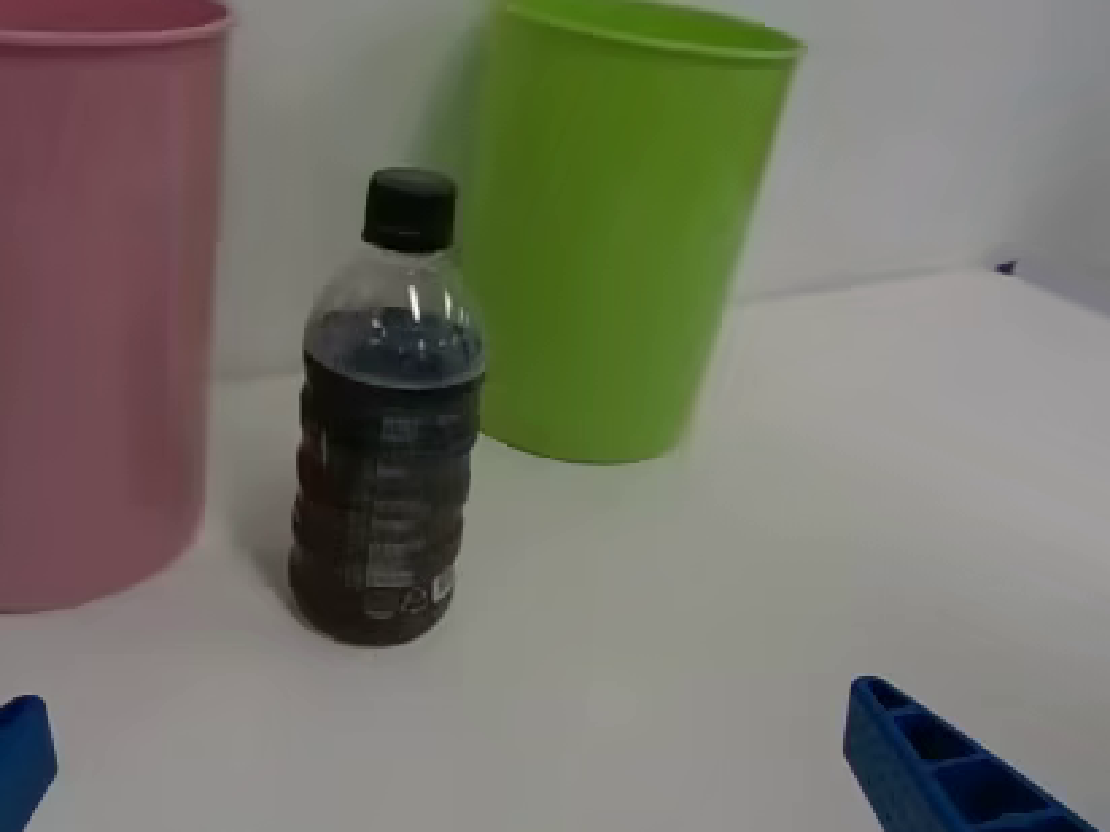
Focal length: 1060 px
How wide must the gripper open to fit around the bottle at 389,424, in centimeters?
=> 7
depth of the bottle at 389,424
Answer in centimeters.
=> 37
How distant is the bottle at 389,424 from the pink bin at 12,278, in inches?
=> 5
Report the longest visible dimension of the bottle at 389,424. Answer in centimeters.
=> 19
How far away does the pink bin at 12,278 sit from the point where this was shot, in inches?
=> 14
